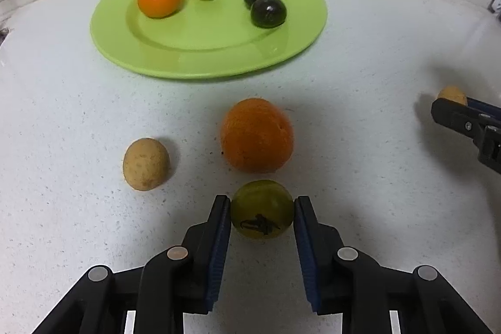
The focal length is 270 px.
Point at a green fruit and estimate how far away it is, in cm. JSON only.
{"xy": [261, 206], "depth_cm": 10.9}
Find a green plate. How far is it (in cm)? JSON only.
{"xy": [210, 39], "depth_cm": 20.4}
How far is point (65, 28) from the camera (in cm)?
21.3
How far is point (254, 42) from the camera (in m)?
0.20
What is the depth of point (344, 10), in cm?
26.0
